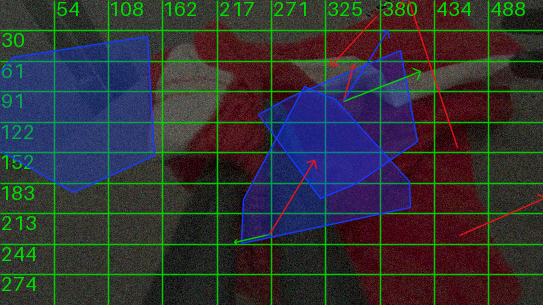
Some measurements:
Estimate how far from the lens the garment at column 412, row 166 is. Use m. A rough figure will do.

0.23

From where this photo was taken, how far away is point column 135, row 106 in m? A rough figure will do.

0.35

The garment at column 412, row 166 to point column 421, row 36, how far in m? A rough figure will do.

0.09

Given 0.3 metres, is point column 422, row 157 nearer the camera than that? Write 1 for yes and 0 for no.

1

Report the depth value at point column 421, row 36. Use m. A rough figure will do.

0.25

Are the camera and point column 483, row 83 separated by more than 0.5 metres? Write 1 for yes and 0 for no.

0

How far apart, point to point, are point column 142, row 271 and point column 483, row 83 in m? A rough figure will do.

0.24

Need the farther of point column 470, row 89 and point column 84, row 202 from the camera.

point column 84, row 202

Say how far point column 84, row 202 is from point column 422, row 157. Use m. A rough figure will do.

0.24

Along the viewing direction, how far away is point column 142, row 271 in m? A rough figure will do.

0.23

